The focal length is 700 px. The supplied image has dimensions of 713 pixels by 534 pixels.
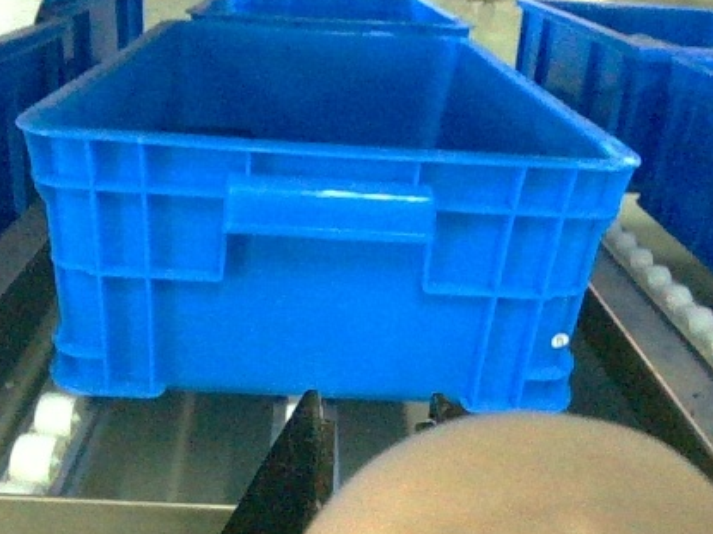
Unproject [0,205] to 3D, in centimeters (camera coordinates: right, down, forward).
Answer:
(-28.2, -4.9, 53.3)

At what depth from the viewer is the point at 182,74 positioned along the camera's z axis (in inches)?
27.68

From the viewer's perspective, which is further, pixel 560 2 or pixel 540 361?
pixel 560 2

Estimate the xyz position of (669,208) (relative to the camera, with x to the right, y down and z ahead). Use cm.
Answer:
(31.5, -5.9, 71.5)

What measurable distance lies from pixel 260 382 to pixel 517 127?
0.877 feet

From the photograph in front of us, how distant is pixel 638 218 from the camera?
818 millimetres

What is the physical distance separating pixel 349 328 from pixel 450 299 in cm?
5.7

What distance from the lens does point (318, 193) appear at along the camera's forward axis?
32.8 cm

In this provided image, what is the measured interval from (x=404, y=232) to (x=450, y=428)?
0.833 feet

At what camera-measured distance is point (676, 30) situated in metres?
1.085

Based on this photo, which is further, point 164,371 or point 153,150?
point 164,371

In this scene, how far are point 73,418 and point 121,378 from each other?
0.036 metres

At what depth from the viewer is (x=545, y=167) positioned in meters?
0.339

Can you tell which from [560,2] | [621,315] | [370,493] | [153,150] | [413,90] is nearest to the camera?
[370,493]

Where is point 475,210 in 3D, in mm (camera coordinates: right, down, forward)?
(58, -28, 347)

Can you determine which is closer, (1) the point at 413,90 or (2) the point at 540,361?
(2) the point at 540,361

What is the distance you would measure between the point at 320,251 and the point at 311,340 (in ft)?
0.187

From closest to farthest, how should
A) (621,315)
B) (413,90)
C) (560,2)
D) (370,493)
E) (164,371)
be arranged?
(370,493) < (164,371) < (621,315) < (413,90) < (560,2)

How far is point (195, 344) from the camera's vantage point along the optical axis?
1.265ft

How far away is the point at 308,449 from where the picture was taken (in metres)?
0.094

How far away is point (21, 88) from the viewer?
1.835ft

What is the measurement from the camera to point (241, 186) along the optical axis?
0.326 metres

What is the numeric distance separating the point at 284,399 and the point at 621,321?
9.27 inches
